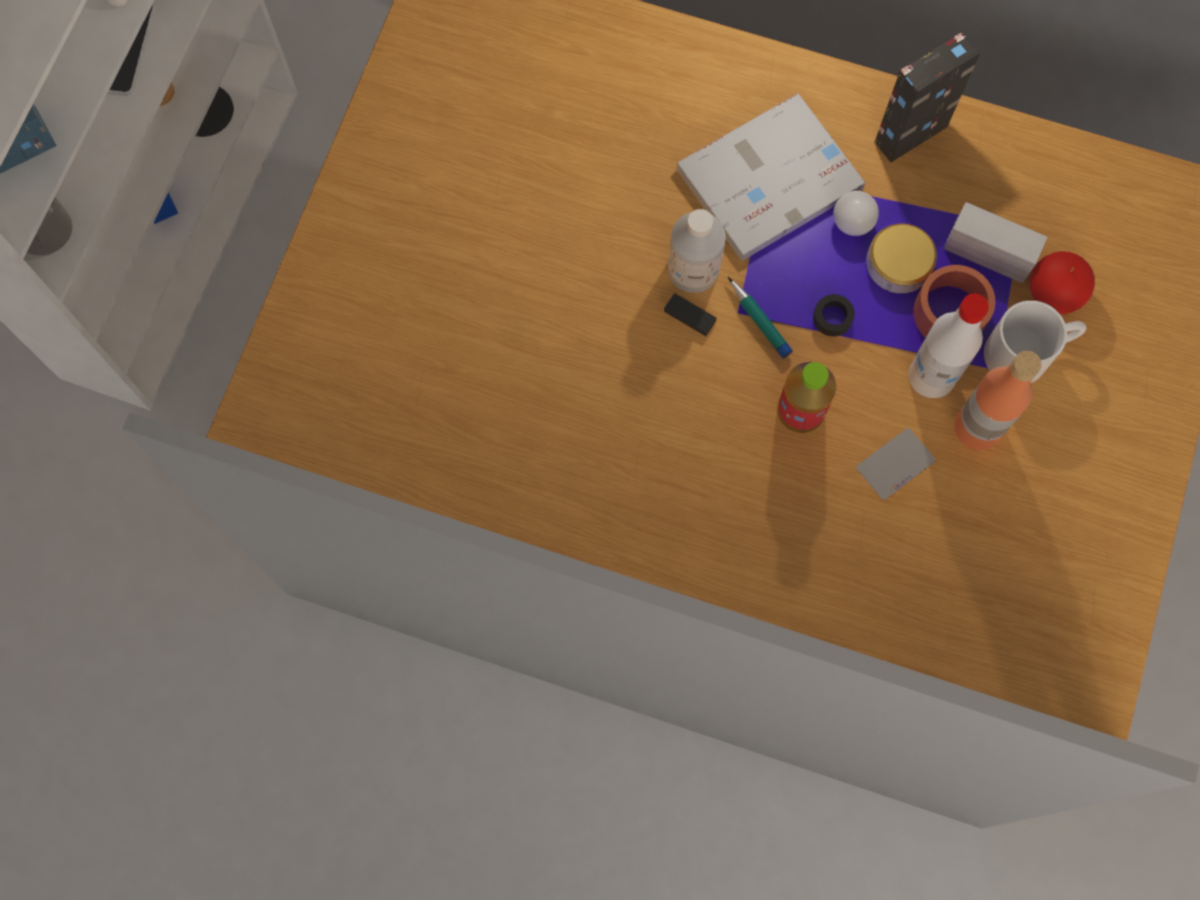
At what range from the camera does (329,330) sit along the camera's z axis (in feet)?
6.372

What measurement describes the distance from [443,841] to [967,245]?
1.240 meters

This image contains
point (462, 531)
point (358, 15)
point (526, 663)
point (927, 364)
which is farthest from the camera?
point (358, 15)

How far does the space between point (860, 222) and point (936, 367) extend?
23.1 centimetres

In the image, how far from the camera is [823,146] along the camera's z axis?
1992 mm

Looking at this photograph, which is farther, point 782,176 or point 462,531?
point 782,176

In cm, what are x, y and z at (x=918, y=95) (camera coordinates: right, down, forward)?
(38.5, -42.8, 184.5)

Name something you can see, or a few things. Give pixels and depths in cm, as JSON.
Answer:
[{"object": "marker", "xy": [762, 321], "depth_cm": 192.4}, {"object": "mug", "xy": [1030, 334], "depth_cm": 193.2}]

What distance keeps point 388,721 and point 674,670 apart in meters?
0.696

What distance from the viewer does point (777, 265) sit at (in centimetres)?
196.4

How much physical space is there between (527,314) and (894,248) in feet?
1.551

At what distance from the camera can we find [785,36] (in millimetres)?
2422

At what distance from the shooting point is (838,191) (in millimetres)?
1974

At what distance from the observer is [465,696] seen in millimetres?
2498

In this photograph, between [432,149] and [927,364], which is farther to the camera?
[432,149]

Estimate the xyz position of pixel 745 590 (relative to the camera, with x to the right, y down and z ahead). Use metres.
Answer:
(0.176, 0.170, 1.845)

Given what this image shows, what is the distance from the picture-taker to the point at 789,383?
5.959 feet

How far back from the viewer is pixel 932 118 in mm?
1954
